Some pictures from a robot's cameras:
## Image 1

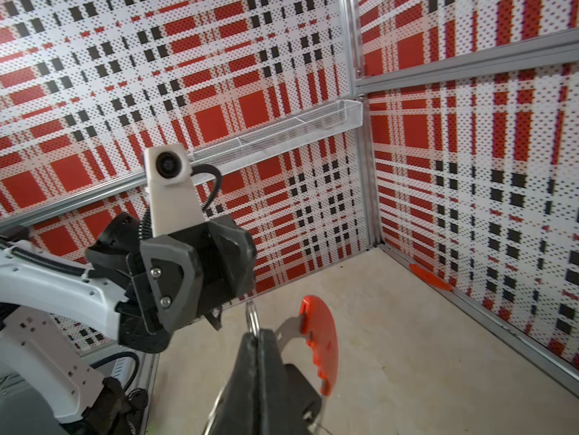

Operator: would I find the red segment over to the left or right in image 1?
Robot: left
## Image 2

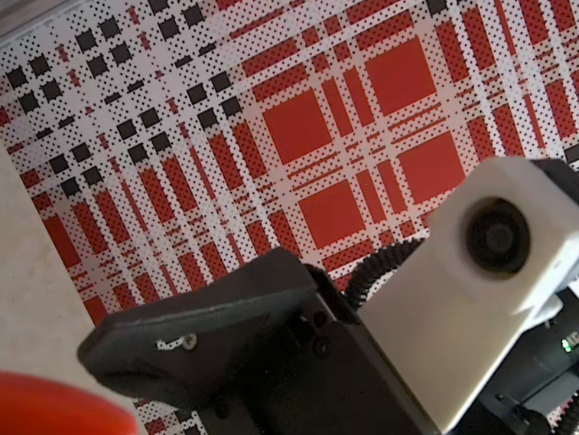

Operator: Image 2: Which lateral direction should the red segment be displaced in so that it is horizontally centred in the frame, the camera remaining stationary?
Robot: left
